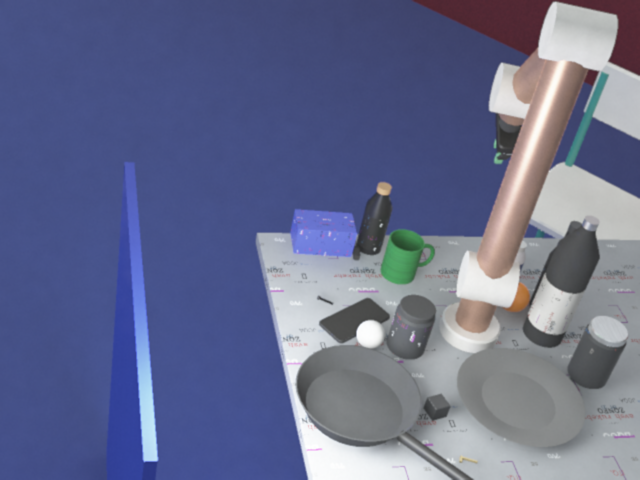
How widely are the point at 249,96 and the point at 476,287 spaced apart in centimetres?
250.4

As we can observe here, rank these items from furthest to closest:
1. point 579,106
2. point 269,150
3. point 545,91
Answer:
point 579,106, point 269,150, point 545,91

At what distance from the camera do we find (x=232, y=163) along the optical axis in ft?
12.356

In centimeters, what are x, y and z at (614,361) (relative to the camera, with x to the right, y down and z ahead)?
(58.9, 24.3, 190.4)

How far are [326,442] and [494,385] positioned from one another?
15.47 inches

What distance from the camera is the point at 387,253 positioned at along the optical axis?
209.0 cm

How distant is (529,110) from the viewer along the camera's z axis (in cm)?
169.6

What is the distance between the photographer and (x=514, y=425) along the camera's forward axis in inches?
72.01

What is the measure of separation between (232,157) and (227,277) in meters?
0.737

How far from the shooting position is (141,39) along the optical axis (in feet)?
14.566

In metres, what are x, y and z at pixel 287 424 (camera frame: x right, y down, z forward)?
(-0.094, 0.534, 2.760)

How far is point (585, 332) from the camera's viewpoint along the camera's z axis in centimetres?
191.1

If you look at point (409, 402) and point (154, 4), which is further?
point (154, 4)

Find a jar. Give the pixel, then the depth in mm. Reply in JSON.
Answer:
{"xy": [411, 327], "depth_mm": 1866}

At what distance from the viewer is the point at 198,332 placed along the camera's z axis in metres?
2.991

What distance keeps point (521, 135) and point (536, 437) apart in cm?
57.0

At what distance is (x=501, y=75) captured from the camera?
1816mm

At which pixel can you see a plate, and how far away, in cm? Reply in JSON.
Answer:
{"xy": [521, 397], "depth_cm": 189.3}

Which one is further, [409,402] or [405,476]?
[409,402]
